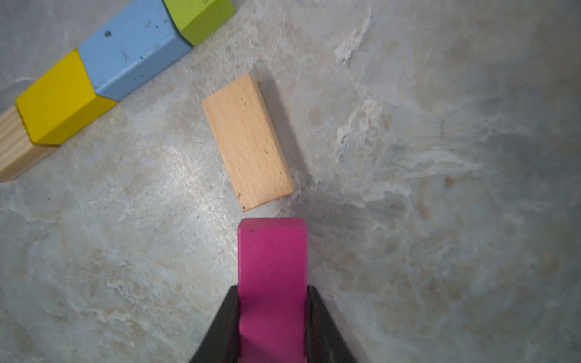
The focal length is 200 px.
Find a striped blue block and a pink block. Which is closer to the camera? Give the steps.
Striped blue block: pixel (138, 43), depth: about 11.2 cm
Pink block: pixel (271, 238), depth: about 8.8 cm
Depths: 8.8 < 11.2
Answer: pink block
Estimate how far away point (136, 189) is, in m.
0.14
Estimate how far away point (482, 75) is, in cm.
9.5
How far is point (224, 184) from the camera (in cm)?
12.6
